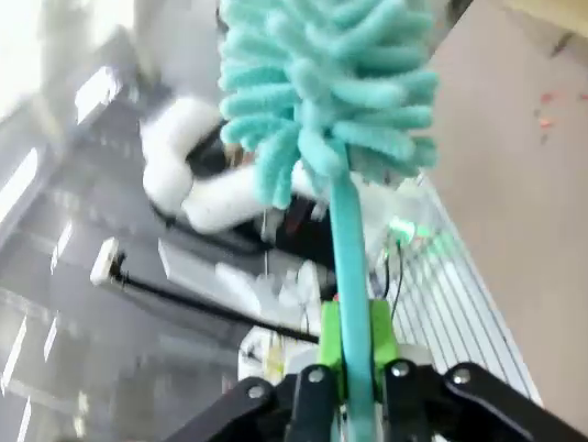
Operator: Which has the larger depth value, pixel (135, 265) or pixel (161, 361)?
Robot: pixel (135, 265)
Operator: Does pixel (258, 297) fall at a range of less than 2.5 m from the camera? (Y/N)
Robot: Y
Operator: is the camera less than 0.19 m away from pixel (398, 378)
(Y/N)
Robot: Y
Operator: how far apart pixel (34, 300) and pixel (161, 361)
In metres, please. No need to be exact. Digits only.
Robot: 1.0
